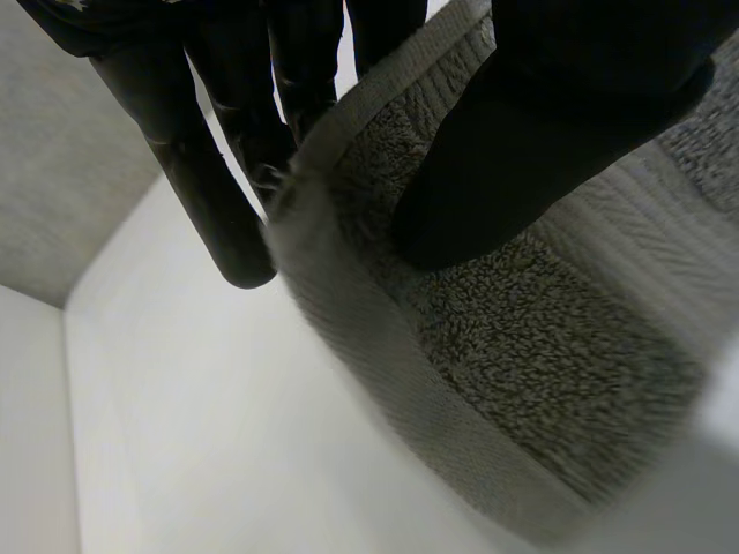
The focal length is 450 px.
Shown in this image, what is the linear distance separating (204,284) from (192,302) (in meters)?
0.02

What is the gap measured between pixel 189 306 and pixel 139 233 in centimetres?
21.0

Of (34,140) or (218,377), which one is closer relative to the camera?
(218,377)

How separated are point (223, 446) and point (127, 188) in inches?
17.65

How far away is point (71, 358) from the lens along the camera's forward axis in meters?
0.52

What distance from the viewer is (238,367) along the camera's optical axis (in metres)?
0.35

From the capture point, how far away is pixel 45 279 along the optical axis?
610 millimetres

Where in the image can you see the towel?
(520, 335)

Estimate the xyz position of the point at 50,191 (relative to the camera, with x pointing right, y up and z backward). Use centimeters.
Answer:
(-40.9, 11.5, -57.3)

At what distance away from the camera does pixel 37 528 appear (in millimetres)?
347

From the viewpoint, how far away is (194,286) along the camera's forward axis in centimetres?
45.5

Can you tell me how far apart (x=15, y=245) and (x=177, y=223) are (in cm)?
22.7

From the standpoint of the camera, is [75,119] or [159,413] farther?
[75,119]

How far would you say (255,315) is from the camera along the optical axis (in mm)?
375

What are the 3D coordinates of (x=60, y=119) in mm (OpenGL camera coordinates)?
(-379, 198, -550)

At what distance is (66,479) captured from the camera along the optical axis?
394 mm

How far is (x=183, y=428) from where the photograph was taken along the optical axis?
0.36 metres
